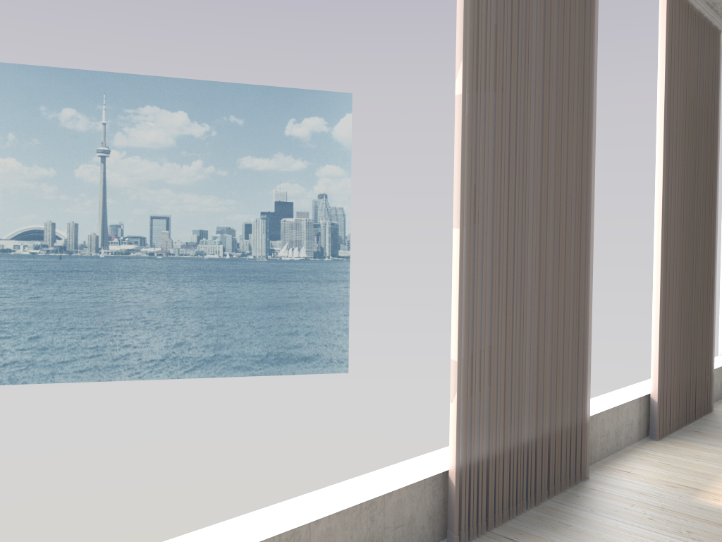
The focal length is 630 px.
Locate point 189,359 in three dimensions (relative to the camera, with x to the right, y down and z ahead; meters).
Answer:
(-8.47, 4.36, 30.84)

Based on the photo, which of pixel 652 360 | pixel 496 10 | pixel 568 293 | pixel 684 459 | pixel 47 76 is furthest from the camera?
pixel 47 76

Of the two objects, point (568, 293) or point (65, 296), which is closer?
point (568, 293)

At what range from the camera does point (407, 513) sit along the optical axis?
7.27ft

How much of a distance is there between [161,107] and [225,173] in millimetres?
4303

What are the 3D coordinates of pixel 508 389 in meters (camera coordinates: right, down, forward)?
(0.60, 0.48, 2.53)

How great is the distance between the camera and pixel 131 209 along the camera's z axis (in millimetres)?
30000

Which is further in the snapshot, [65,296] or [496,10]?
[65,296]

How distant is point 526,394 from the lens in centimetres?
263

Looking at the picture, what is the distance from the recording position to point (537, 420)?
2707mm

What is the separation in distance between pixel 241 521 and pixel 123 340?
99.5 ft

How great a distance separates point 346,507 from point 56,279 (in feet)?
101

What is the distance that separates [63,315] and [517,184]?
30554 mm

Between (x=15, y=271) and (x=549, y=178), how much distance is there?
1216 inches

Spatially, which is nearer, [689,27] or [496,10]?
[496,10]

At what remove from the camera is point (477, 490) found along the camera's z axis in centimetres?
241

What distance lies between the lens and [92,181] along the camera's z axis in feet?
96.8

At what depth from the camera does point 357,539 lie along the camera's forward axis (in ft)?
6.68

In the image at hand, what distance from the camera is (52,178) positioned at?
2906cm

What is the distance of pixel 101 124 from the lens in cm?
2956

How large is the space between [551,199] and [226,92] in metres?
30.5

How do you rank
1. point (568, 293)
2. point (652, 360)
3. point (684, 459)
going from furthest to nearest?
point (652, 360), point (684, 459), point (568, 293)

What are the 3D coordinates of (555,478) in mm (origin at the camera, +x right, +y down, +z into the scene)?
(884, 942, 2837)
